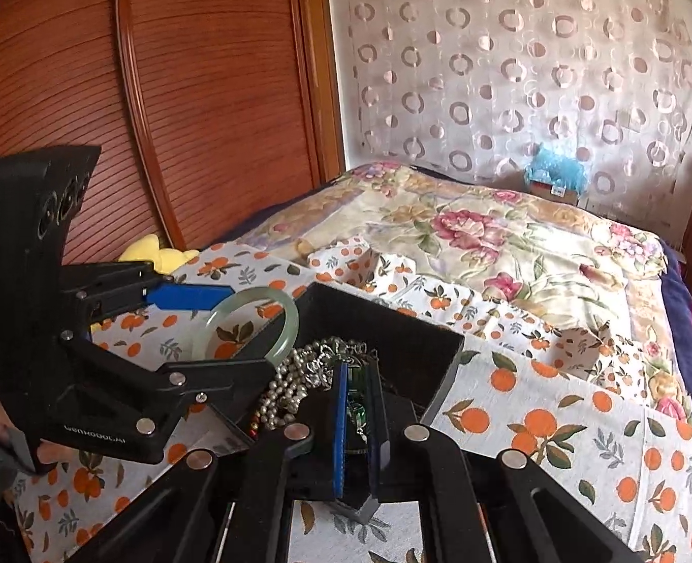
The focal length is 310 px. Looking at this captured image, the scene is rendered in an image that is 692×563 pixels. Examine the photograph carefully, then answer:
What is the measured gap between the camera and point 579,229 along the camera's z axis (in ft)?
2.912

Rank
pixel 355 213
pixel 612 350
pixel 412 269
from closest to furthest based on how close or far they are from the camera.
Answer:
1. pixel 612 350
2. pixel 412 269
3. pixel 355 213

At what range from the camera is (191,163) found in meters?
0.836

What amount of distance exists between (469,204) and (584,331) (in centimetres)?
71.6

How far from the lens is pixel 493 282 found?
0.727 metres

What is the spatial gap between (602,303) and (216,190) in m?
1.197

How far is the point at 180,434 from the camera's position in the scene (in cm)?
20.8

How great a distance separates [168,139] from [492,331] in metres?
0.982

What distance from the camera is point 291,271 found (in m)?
0.363

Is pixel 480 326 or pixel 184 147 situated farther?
pixel 184 147

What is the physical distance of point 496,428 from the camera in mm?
186

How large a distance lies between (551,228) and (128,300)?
116.3 centimetres

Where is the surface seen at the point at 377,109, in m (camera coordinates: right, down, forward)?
(0.209, -1.178, 1.910)

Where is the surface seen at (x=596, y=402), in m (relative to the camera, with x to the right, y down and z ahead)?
(0.199, 0.094, 0.176)

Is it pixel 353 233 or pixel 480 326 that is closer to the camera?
pixel 480 326

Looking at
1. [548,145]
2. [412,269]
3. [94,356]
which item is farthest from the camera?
[548,145]

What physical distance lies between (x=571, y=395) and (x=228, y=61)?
3.795 ft

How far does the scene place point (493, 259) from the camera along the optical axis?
812 millimetres

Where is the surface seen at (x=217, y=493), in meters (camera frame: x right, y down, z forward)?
(-0.033, 0.052, 0.060)

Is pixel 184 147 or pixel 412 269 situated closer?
pixel 412 269

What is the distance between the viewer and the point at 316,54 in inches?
65.17

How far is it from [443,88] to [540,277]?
1.456 meters

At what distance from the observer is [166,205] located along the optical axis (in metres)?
0.803
